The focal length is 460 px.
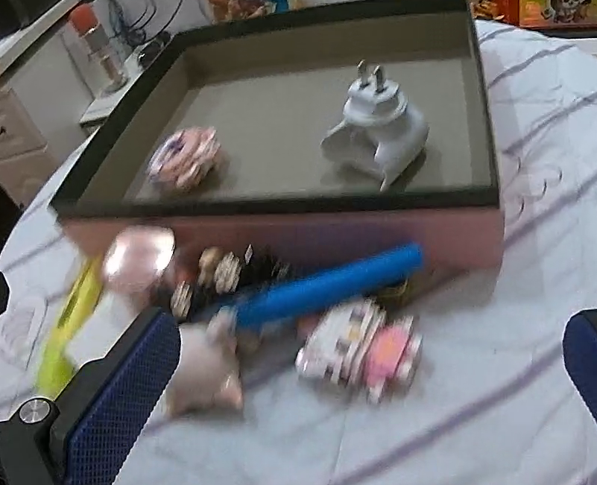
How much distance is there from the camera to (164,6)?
1.24 metres

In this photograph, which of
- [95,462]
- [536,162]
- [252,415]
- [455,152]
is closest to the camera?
[95,462]

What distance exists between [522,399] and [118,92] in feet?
4.13

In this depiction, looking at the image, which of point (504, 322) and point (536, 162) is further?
point (536, 162)

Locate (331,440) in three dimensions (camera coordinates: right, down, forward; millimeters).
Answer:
(12, 92, 198)

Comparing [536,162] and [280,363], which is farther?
[536,162]

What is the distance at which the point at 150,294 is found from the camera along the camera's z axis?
0.24m

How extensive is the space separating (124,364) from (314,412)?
13.7cm

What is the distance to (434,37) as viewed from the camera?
359 millimetres

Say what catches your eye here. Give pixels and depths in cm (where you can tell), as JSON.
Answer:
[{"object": "white plug adapter", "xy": [378, 128], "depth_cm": 25.7}, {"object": "pink toy", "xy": [206, 374], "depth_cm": 21.3}, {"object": "pink block-built donut", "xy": [188, 158], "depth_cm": 31.7}, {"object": "dark-rimmed box", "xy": [487, 151]}, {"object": "blue tube", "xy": [326, 288], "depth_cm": 21.5}]

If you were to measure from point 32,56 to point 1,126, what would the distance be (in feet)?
0.64

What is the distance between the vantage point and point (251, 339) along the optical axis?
23.9 centimetres

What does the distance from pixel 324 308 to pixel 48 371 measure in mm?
182

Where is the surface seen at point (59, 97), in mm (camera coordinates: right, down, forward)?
(-658, -361, 1076)

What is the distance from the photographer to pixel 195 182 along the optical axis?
1.069ft

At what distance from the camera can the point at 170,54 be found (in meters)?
0.41

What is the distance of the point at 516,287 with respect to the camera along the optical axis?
0.21 m

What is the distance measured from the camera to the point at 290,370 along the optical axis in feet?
0.75
